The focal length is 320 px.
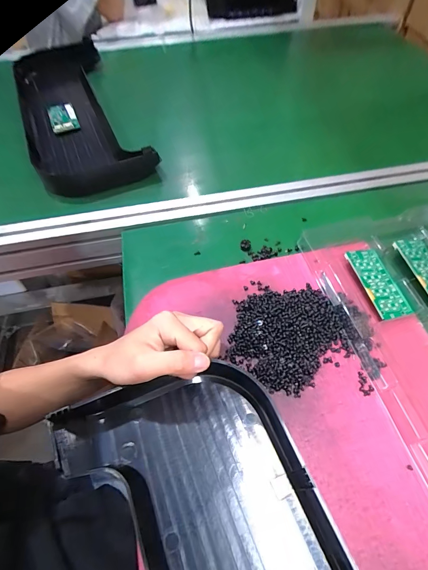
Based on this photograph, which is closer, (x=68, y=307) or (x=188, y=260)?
(x=188, y=260)

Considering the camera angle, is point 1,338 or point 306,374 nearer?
point 306,374

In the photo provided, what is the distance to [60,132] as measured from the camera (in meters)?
0.610

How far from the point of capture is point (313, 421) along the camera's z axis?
0.309 meters

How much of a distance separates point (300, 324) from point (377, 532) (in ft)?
0.614

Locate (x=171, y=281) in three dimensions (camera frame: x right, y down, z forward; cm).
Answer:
(-5.3, -0.4, 40.2)

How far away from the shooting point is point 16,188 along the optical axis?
669 mm

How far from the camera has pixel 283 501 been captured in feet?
0.887

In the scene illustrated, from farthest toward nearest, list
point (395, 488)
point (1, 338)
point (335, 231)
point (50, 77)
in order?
1. point (1, 338)
2. point (50, 77)
3. point (335, 231)
4. point (395, 488)

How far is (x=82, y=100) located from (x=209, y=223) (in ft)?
1.524

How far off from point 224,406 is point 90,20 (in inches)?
45.09

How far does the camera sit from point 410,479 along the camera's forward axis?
279mm

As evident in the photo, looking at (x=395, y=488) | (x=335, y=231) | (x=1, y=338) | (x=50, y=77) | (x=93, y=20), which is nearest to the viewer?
(x=395, y=488)

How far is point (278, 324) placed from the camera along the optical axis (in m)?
0.353

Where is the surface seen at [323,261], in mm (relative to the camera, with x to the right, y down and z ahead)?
(141, -31, 410)

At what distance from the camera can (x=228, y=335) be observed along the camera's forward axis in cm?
35.6

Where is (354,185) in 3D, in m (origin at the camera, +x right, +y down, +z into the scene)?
(0.226, -0.160, 0.511)

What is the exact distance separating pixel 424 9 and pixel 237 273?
1.184 metres

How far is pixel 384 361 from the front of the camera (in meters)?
0.338

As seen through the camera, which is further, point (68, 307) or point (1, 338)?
point (1, 338)

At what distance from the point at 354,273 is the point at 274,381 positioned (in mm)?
176

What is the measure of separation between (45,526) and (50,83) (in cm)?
83.0

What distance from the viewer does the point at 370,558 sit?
9.86 inches
